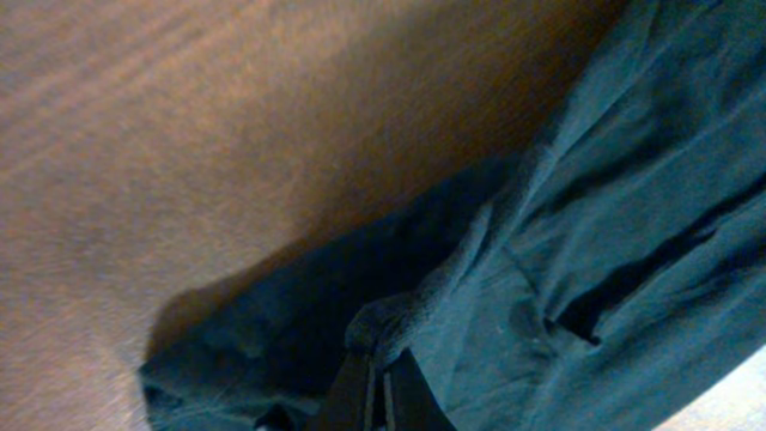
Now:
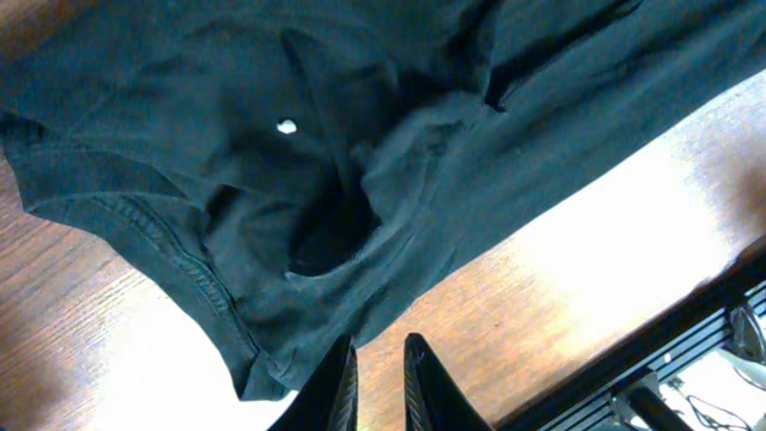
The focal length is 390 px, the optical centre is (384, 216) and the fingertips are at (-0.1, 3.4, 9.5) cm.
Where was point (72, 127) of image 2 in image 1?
[212, 400]
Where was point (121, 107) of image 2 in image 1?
[254, 378]
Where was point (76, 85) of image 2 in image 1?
[215, 362]
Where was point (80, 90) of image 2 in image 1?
[221, 367]
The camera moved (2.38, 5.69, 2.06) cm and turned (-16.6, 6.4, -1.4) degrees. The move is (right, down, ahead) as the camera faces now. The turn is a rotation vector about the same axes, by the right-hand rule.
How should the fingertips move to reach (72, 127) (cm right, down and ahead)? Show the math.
In image 1: (212, 400)
Lens distortion: small
Without the rotation = (212, 400) rotated by (16.6, -6.4, 1.4) degrees = (172, 277)
Parallax in y = 277 − 127 = 150 px
Pixels from centre = 277 − 216 = 61 px
Depth = (focal length × move down − pixels from centre × move ahead) / parallax = (390 × 5.69 − 61 × 2.06) / 150 = (2219.1 − 125.66) / 150 = 2093.44 / 150 = 14.0 cm
Right of the camera ≈ -11.4 cm
Down from the camera ≈ -3.2 cm
From the fingertips = (right, down, depth) − fingertips = (-11.4, -3.2, 14.0) − (-0.1, 3.4, 9.5) = (-11.3, -6.6, 4.5) cm
Between the fingers? no
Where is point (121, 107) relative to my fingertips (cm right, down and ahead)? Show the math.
In image 1: (254, 378)
Lens distortion: small
Without the rotation = (254, 378) rotated by (16.6, -6.4, 1.4) degrees = (212, 257)
Parallax in y = 257 − 107 = 150 px
Pixels from centre = 257 − 216 = 41 px
Depth = (focal length × move down − pixels from centre × move ahead) / parallax = (390 × 5.69 − 41 × 2.06) / 150 = (2219.1 − 84.46) / 150 = 2134.64 / 150 = 14.2 cm
Right of the camera ≈ -9.7 cm
Down from the camera ≈ -4.1 cm
From the fingertips = (right, down, depth) − fingertips = (-9.7, -4.1, 14.2) − (-0.1, 3.4, 9.5) = (-9.6, -7.5, 4.7) cm
Between the fingers? no
